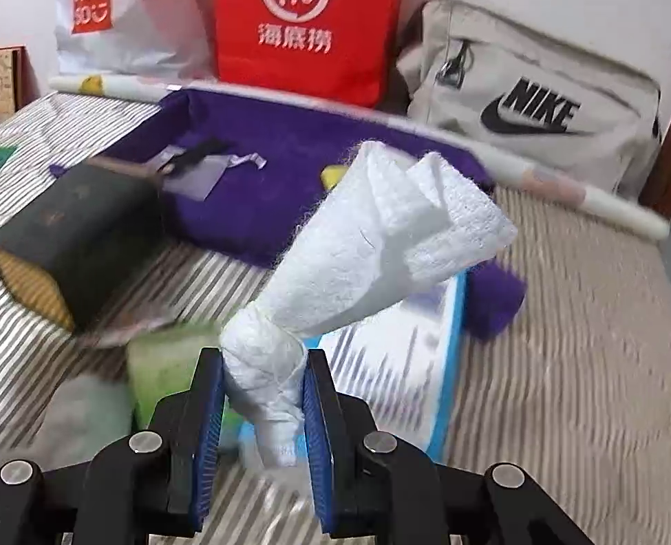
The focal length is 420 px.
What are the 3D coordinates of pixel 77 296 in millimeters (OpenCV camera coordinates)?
(-160, 17, 230)

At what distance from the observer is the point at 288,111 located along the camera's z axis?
1.464 ft

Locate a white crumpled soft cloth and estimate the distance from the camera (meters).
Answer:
[363, 254], 0.089 meters

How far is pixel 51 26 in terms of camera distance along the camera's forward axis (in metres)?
0.613

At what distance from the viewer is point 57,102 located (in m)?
0.492

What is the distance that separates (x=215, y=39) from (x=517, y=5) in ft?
1.455

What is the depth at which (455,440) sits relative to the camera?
242 mm

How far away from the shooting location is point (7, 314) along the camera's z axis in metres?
0.244

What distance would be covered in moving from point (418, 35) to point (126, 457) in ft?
1.840

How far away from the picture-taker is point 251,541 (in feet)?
0.606

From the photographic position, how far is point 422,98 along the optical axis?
478mm

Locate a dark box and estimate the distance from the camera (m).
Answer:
(89,233), 0.233 m

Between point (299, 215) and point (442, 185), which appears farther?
point (299, 215)

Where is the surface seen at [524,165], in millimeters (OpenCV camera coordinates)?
(219, -116, 439)

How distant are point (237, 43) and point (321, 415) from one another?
543 millimetres

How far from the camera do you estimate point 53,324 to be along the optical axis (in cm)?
24.8

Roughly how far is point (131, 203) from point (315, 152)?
0.226m

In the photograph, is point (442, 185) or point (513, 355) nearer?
point (442, 185)

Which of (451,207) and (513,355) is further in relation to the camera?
(513,355)
